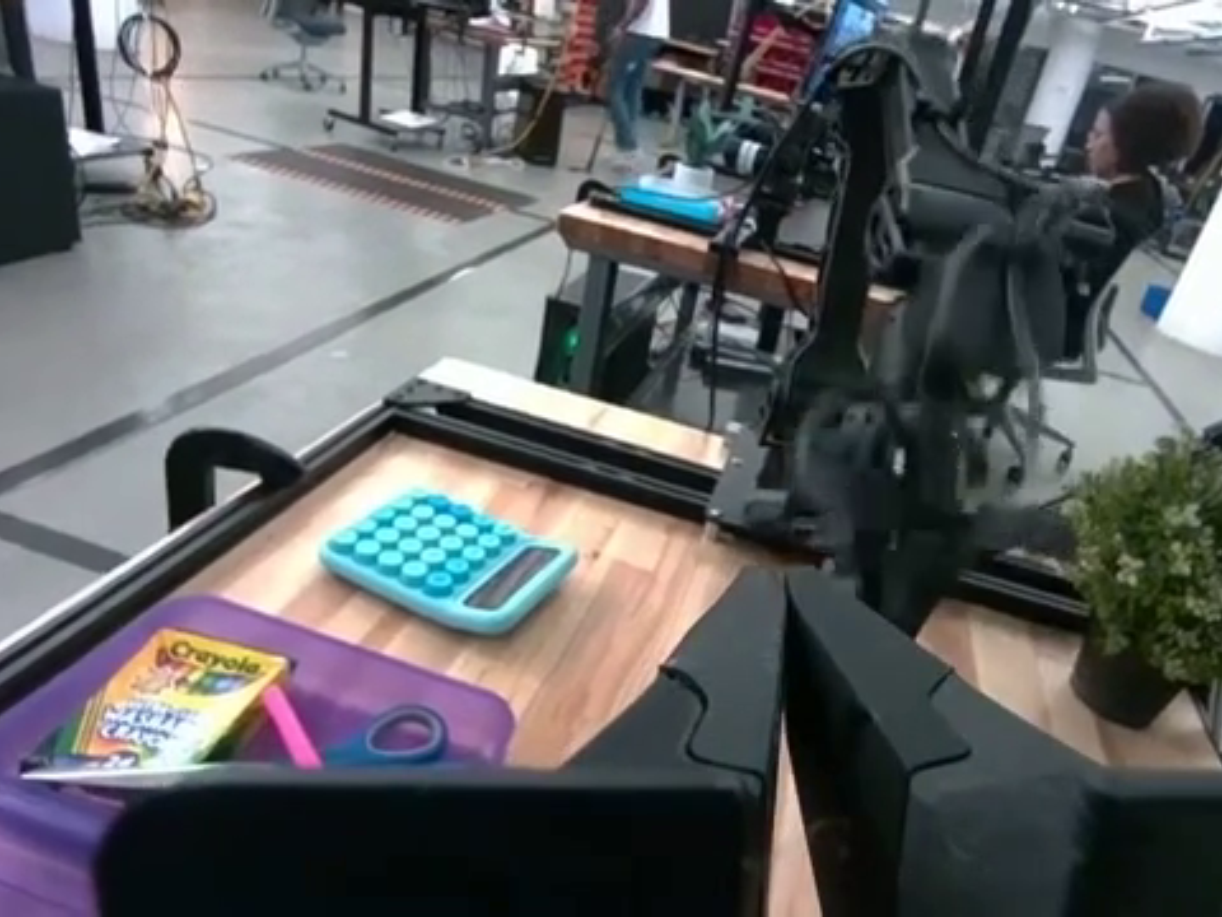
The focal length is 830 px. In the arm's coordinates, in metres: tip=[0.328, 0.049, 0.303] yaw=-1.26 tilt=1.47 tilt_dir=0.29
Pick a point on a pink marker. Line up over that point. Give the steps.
Pink marker: pixel (296, 739)
Spot straight below the gripper: below the image
Gap right in the image ≈ -0.177 m
Gap up in the image ≈ 0.235 m
Image right, in the arm's axes = (cos(yaw), sin(yaw)) = (cos(-1.26), sin(-1.26)) = (0.306, -0.952)
Image up, in the arm's axes = (-sin(yaw), cos(yaw)) = (0.952, 0.306)
Move = gap right · image right + gap up · image up = -0.177 · (0.306, -0.952) + 0.235 · (0.952, 0.306) = (0.170, 0.240) m
Target = tip + move = (0.328, 0.049) + (0.170, 0.240) = (0.498, 0.289) m
Distance to move = √(0.170² + 0.240²) = 0.294 m
Already lined up (within 0.02 m)? 0.294 ≥ 0.02, so no
